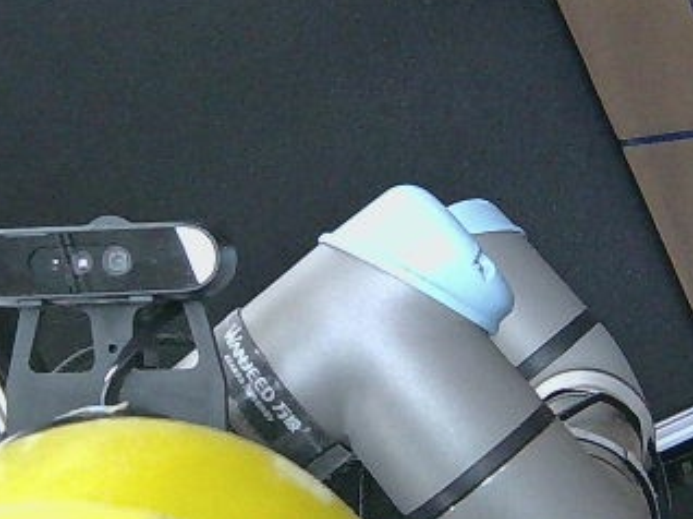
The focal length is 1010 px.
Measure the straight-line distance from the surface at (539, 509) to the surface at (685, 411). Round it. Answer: 1.1 m
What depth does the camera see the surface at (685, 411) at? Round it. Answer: 1.5 m
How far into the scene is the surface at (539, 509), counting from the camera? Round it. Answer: 0.4 m
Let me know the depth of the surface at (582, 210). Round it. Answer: 1.4 m
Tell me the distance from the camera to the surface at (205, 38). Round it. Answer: 1.4 m
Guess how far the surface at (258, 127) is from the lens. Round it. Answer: 1.4 m
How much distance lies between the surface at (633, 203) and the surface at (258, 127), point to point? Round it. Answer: 0.5 m
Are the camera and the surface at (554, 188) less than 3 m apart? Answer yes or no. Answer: Yes
